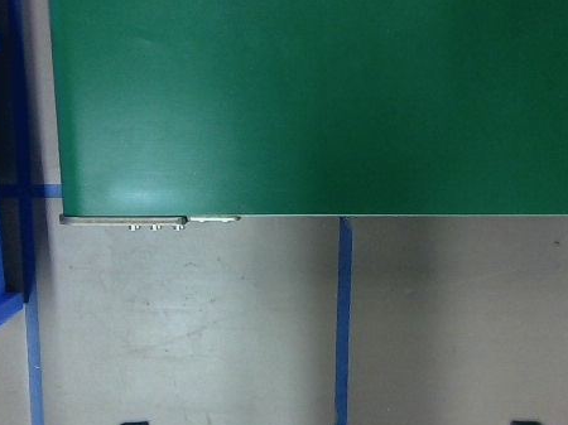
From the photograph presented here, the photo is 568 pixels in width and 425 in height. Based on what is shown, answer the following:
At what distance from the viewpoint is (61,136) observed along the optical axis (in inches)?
14.23

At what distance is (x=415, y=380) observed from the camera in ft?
1.489

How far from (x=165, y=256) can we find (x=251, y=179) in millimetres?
116

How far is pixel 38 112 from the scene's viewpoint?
0.426m

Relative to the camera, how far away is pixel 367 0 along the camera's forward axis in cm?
35.2

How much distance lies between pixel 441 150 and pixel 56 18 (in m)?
0.246

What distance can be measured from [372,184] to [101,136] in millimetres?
170

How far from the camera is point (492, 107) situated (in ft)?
1.185

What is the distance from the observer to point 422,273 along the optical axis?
17.42 inches

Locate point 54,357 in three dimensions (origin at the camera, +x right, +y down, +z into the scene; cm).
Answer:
(-17.7, 11.2, 45.1)

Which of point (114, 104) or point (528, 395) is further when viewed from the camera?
point (528, 395)

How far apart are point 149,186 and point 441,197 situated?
0.182 meters

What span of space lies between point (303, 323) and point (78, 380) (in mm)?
180

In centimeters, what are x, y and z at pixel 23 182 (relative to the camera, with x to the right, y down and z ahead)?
(-19.2, -2.2, 43.3)

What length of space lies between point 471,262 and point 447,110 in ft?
0.446

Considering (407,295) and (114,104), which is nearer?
(114,104)

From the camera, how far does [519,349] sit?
1.479ft

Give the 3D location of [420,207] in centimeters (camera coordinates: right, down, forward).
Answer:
(8.6, -0.3, 36.6)

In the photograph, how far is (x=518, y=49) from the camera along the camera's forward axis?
357mm

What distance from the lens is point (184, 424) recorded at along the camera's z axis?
459mm

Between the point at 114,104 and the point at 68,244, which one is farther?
the point at 68,244
